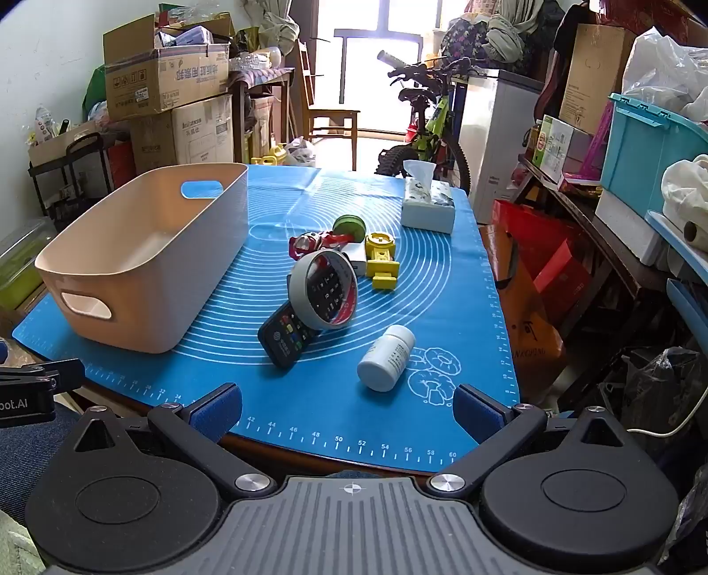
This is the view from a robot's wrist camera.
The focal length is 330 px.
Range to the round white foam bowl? Not visible
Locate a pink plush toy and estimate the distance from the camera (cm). Not in the image
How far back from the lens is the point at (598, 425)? About 7.0 cm
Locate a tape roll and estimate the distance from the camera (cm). (323, 290), 34.5 cm
